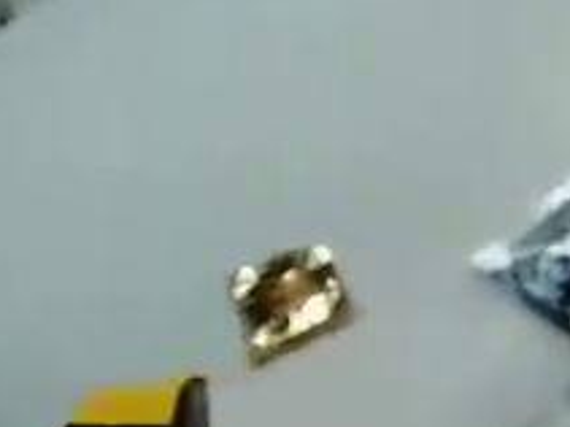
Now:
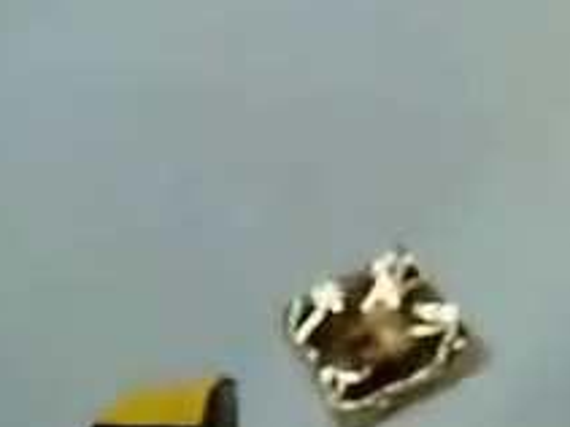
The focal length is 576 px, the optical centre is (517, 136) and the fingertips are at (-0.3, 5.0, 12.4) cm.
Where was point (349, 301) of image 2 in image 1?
[274, 274]
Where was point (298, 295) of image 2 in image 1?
[241, 267]
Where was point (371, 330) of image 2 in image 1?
[285, 294]
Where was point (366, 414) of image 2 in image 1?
[268, 350]
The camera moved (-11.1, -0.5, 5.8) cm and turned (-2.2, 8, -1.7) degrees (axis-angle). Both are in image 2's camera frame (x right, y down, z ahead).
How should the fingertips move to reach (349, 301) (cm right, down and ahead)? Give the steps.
In image 1: (274, 274)
Lens distortion: too large to triangulate
Depth ≈ 22.0 cm
Right of the camera ≈ -6.8 cm
Down from the camera ≈ 6.7 cm
From the fingertips = (right, down, depth) - fingertips = (-6.8, 6.7, 22.0) - (-0.3, 5.0, 12.4) = (-6.5, 1.7, 9.6) cm
Would the fingertips close on that exact spot? no
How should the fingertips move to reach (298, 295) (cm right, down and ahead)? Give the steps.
In image 1: (241, 267)
Lens distortion: too large to triangulate
Depth ≈ 22.1 cm
Right of the camera ≈ -9.1 cm
Down from the camera ≈ 6.7 cm
From the fingertips = (right, down, depth) - fingertips = (-9.1, 6.7, 22.1) - (-0.3, 5.0, 12.4) = (-8.8, 1.7, 9.7) cm
Would the fingertips close on that exact spot? no
